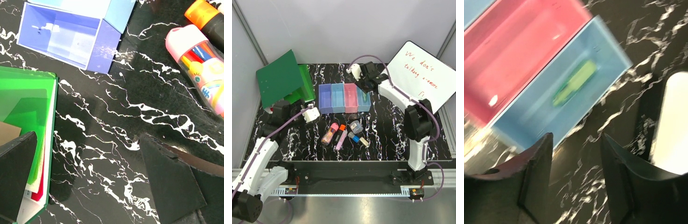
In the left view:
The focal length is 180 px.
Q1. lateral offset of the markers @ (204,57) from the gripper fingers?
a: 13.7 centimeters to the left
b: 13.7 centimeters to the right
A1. b

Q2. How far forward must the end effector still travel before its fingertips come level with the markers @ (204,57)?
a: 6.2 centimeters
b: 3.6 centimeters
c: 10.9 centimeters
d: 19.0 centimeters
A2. c

